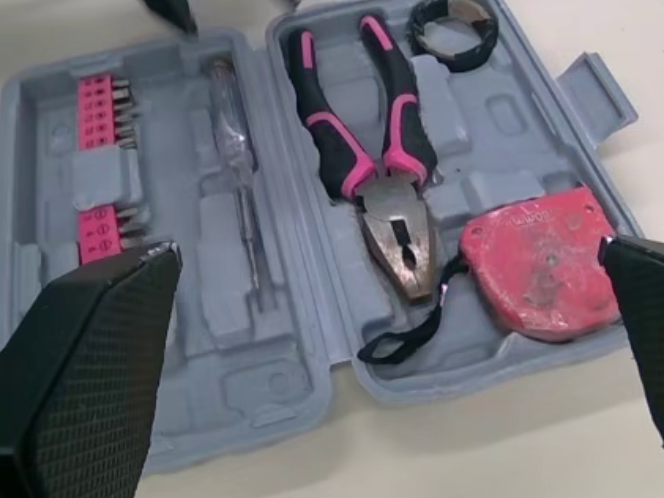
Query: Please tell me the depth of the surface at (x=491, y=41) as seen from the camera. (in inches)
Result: The camera is 11.5 in from the surface at (x=491, y=41).
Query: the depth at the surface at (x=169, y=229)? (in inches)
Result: 10.1 in or so.
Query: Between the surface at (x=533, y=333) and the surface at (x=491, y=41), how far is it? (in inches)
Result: 5.9 in or so.
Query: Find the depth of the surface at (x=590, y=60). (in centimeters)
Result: Approximately 25.8 cm.
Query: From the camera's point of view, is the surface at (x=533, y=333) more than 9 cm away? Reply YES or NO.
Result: YES
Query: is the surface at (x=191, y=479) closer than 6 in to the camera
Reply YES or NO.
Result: NO
